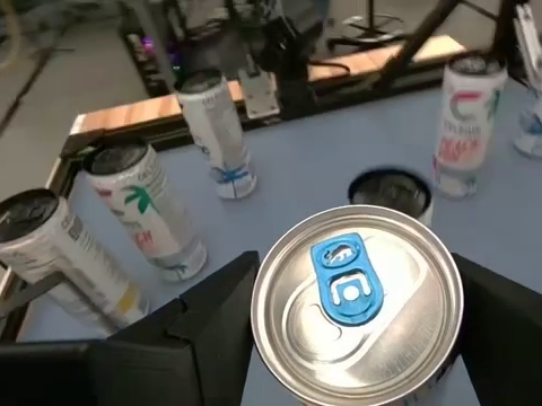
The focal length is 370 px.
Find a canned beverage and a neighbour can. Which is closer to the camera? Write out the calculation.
Canned beverage: at (357, 300), depth ≈ 9.0 cm
Neighbour can: at (204, 96), depth ≈ 38.0 cm
Compare the depths: 9.0 < 38.0
Answer: canned beverage
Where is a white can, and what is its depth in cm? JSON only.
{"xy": [32, 232], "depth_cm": 26.0}
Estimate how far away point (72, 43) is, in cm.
370.9
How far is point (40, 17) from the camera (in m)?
3.59
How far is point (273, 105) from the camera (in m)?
0.60
